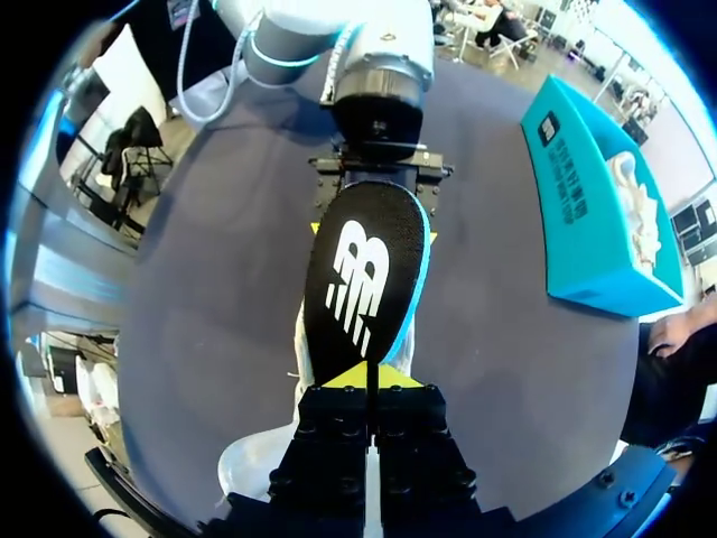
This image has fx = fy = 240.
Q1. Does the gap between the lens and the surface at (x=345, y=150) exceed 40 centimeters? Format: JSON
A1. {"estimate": false}

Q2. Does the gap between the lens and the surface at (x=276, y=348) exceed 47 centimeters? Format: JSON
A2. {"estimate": false}

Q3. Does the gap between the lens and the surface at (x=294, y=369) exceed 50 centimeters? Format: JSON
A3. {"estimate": false}

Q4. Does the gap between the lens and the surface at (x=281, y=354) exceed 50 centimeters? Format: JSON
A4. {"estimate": false}

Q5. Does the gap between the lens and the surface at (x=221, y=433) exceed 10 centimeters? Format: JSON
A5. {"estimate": true}

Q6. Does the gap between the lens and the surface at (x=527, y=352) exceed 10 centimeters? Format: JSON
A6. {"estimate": true}

